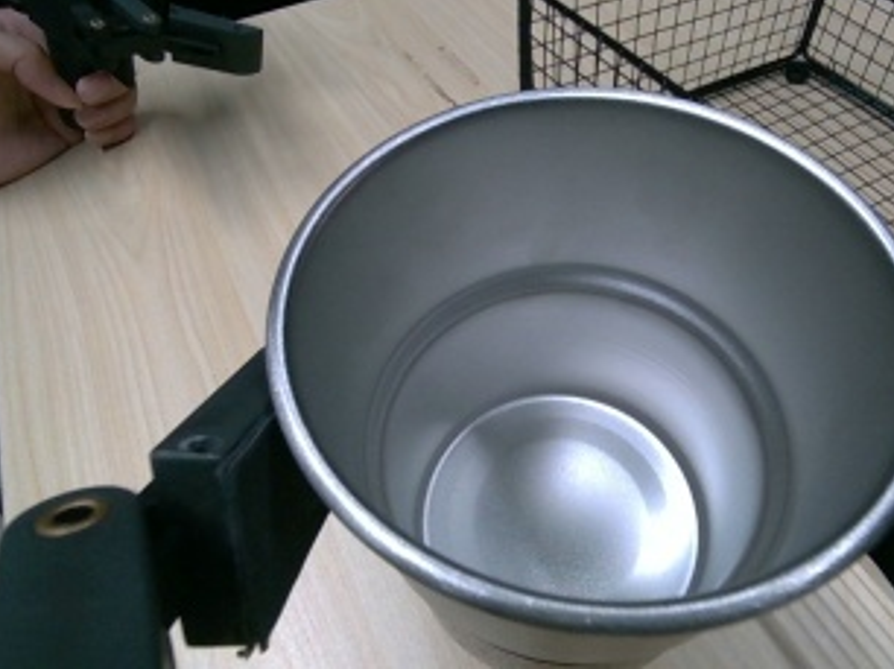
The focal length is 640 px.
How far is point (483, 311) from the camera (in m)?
0.111
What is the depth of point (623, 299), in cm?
11.1
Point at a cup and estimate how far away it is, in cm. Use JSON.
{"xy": [582, 448], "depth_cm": 12.8}
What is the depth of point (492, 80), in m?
0.409
